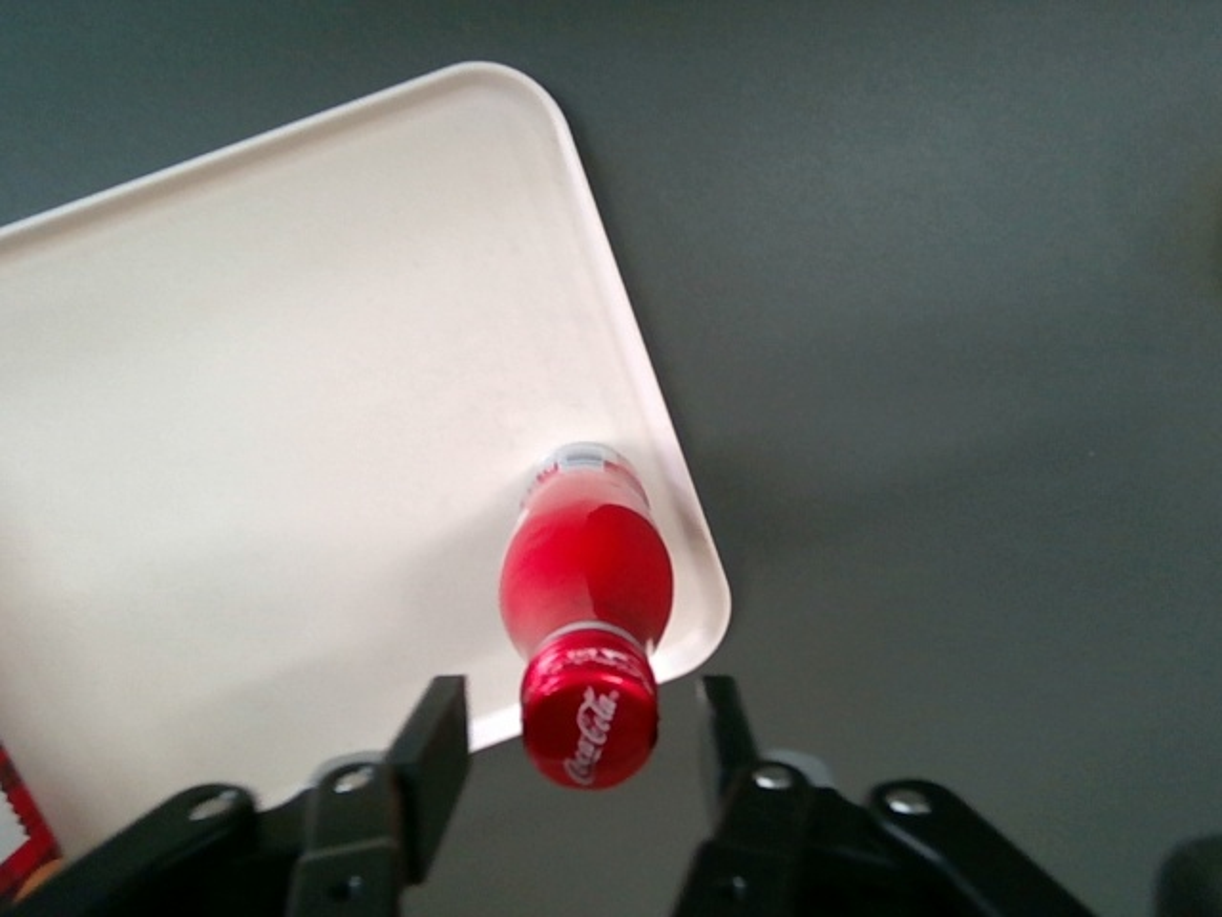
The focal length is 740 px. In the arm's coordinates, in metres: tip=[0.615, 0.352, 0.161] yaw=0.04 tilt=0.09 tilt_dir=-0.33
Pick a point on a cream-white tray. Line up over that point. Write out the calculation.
Cream-white tray: at (287, 440)
Where the gripper would land: (573, 712)
Error right in the image: about -0.117 m
Error up in the image: about 0.040 m
Image right, in the arm's axes = (cos(yaw), sin(yaw)) = (cos(0.04), sin(0.04)) = (0.999, 0.040)
Image up, in the arm's axes = (-sin(yaw), cos(yaw)) = (-0.040, 0.999)
Move = error right * image right + error up * image up = -0.117 * (0.999, 0.040) + 0.040 * (-0.040, 0.999) = (-0.118, 0.035) m
Target = tip + move = (0.615, 0.352) + (-0.118, 0.035) = (0.497, 0.387) m
Distance to move = sqrt((-0.118)^2 + 0.035^2) = 0.123 m
Lined up before moving (within 0.02 m)? 0.123 >= 0.02, so no
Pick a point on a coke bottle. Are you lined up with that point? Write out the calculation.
Coke bottle: at (583, 591)
Where the gripper would land: (573, 712)
Error right in the image: about 0.004 m
Error up in the image: about 0.017 m
Image right, in the arm's axes = (cos(yaw), sin(yaw)) = (cos(0.04), sin(0.04)) = (0.999, 0.040)
Image up, in the arm's axes = (-sin(yaw), cos(yaw)) = (-0.040, 0.999)
Move = error right * image right + error up * image up = 0.004 * (0.999, 0.040) + 0.017 * (-0.040, 0.999) = (0.003, 0.017) m
Target = tip + move = (0.615, 0.352) + (0.003, 0.017) = (0.618, 0.369) m
Distance to move = sqrt(0.003^2 + 0.017^2) = 0.017 m
Lined up (within 0.02 m)? 0.017 < 0.02, so yes
